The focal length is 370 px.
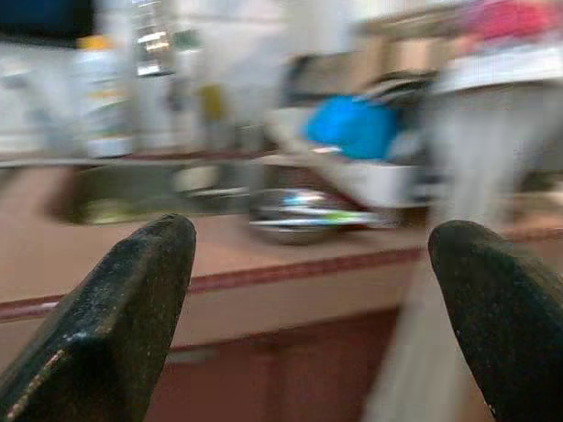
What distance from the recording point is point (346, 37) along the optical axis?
53.5cm

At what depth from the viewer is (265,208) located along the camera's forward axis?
0.481m

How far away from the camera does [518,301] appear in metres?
0.065

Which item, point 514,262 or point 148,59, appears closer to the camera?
point 514,262

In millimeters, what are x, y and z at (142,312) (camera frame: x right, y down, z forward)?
(-25, 18, 64)

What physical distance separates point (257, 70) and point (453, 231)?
0.793 metres

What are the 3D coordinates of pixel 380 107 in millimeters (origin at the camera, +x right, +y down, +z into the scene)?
(134, -140, 496)

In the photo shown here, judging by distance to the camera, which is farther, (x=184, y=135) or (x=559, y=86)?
(x=184, y=135)

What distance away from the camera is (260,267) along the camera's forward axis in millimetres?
378

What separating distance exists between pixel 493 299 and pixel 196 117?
75.8cm

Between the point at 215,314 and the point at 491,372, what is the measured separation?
0.322 m

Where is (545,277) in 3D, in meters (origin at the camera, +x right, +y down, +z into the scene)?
(0.047, 0.012, 0.065)

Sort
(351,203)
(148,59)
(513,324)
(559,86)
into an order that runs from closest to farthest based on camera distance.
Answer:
(513,324) → (559,86) → (351,203) → (148,59)

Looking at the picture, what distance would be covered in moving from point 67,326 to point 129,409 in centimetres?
2.1

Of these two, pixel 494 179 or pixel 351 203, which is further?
pixel 351 203

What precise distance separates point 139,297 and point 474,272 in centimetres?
6.8

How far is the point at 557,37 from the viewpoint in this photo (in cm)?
33.8

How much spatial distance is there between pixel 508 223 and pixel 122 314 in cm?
55.6

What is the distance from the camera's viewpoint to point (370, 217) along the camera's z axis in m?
0.408

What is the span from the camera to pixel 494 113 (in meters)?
0.367

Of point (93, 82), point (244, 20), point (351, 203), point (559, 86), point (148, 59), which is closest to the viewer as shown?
point (559, 86)

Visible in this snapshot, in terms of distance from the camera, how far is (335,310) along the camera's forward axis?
0.415 metres

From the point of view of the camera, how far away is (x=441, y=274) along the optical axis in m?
0.095
